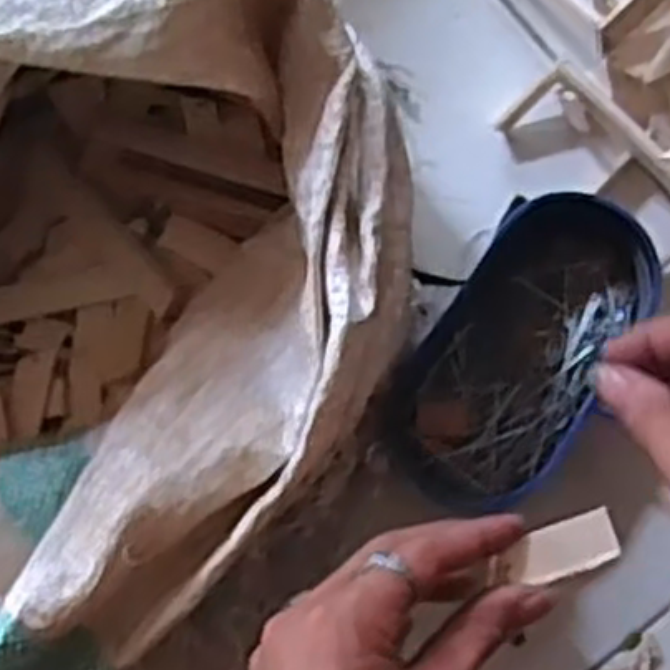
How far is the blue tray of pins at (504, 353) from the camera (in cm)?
56.4
